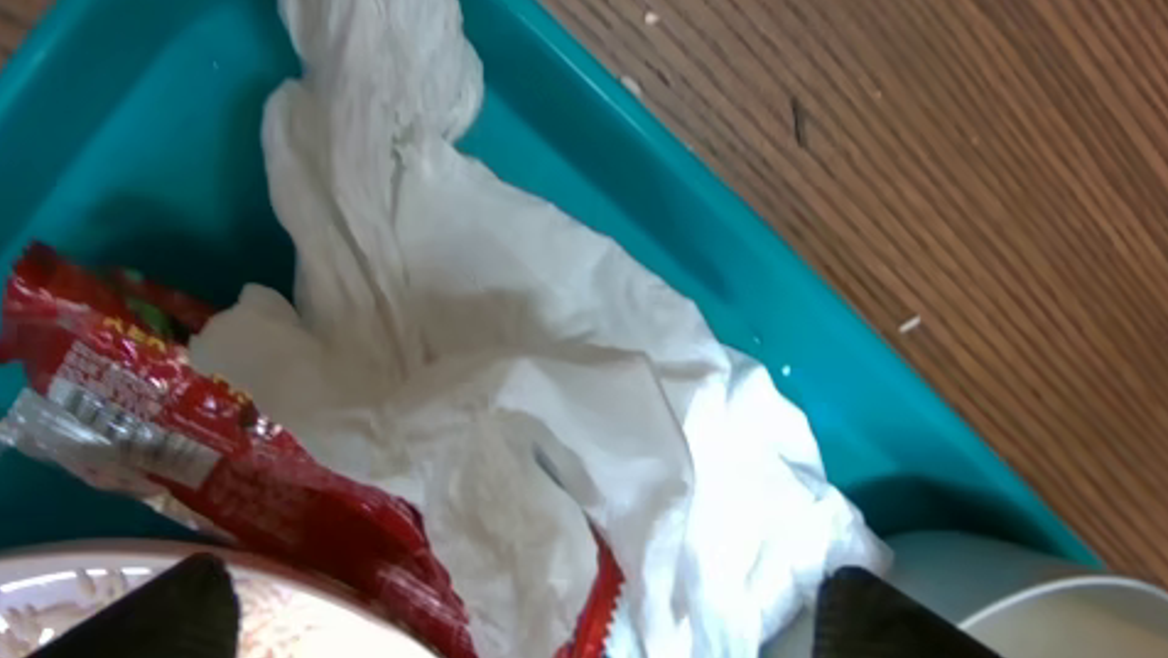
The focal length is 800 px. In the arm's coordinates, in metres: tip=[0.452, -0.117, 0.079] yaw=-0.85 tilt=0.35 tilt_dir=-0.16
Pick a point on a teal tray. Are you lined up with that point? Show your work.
Teal tray: at (99, 155)
Going straight down, the gripper lands at: (470, 487)
Error right in the picture ≈ -0.058 m
Error up in the picture ≈ 0.049 m
Picture right, in the arm's axes = (cos(yaw), sin(yaw)) = (cos(-0.85), sin(-0.85)) = (0.660, -0.751)
Picture up, in the arm's axes = (-sin(yaw), cos(yaw)) = (0.751, 0.660)
Move = error right · picture right + error up · picture up = -0.058 · (0.660, -0.751) + 0.049 · (0.751, 0.660) = (-0.001, 0.076) m
Target = tip + move = (0.452, -0.117) + (-0.001, 0.076) = (0.451, -0.041) m
Distance to move = √((-0.001)² + 0.076²) = 0.076 m
Lined up (within 0.02 m)? 0.076 ≥ 0.02, so no
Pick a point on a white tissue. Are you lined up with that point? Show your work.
White tissue: at (491, 371)
Going straight down, the gripper lands at: (470, 487)
Error right in the picture ≈ 0.005 m
Error up in the picture ≈ 0.017 m
Picture right, in the arm's axes = (cos(yaw), sin(yaw)) = (cos(-0.85), sin(-0.85)) = (0.660, -0.751)
Picture up, in the arm's axes = (-sin(yaw), cos(yaw)) = (0.751, 0.660)
Move = error right · picture right + error up · picture up = 0.005 · (0.660, -0.751) + 0.017 · (0.751, 0.660) = (0.016, 0.007) m
Target = tip + move = (0.452, -0.117) + (0.016, 0.007) = (0.468, -0.110) m
Distance to move = √(0.016² + 0.007²) = 0.017 m
Lined up (within 0.02 m)? 0.017 < 0.02, so yes
